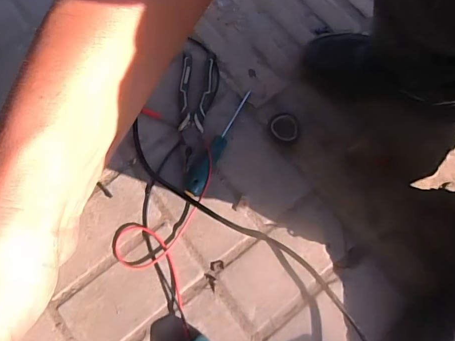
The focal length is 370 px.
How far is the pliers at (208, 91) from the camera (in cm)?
57.9
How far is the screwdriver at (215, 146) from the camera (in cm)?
56.3
